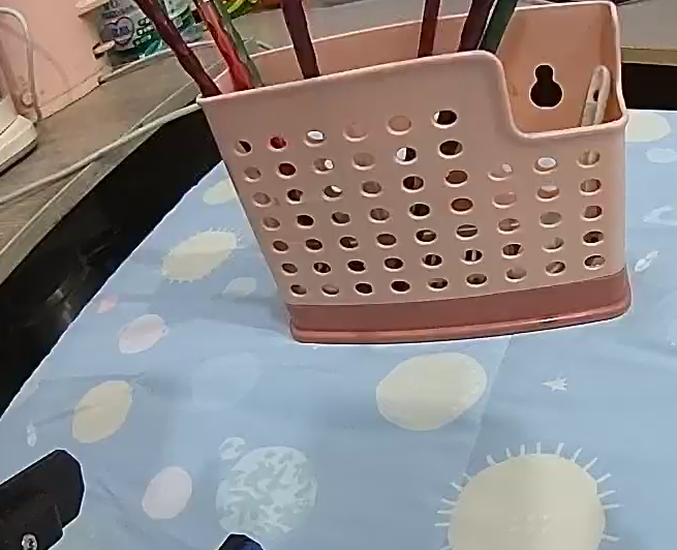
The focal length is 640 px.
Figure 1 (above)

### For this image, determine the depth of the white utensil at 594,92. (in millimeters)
283

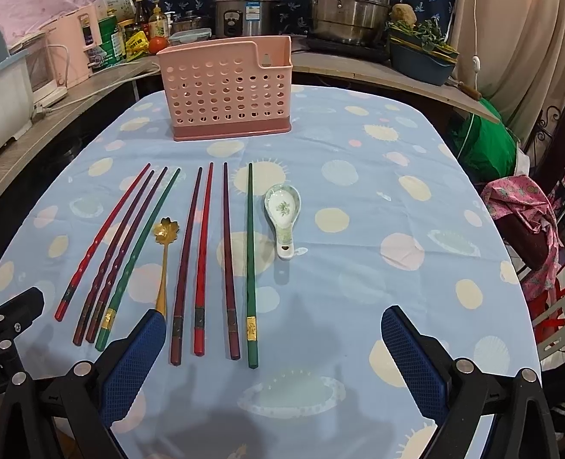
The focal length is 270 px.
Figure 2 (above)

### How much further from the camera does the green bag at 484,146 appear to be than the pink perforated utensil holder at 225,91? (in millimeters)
387

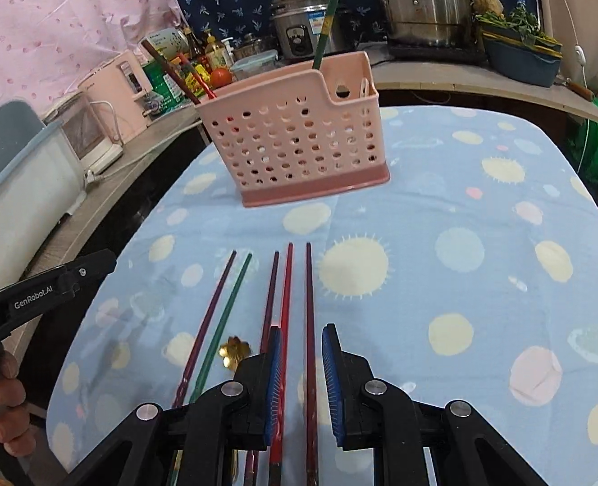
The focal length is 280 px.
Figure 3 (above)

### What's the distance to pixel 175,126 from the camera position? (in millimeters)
540

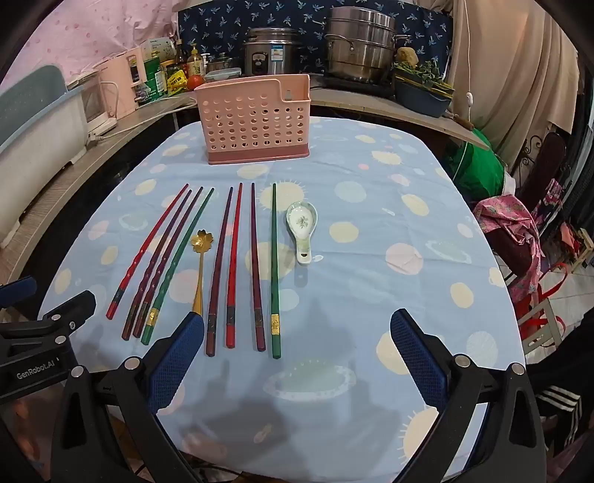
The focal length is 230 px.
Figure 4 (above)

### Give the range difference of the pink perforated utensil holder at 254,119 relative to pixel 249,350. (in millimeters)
139

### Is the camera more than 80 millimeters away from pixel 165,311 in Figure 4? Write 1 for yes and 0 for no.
1

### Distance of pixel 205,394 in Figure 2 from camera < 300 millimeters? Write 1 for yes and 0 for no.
1

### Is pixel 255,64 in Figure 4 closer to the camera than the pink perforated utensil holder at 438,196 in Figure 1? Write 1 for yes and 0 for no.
0

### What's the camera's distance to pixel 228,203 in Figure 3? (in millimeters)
375

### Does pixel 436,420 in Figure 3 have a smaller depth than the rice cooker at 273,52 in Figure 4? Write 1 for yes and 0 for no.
1

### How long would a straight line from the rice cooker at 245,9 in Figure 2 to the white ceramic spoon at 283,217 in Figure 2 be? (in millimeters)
862

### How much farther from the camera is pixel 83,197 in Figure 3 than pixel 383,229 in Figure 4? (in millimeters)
165

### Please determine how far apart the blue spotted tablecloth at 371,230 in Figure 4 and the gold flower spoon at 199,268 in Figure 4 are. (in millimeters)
208

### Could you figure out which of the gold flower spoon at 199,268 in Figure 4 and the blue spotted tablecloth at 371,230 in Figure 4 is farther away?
blue spotted tablecloth

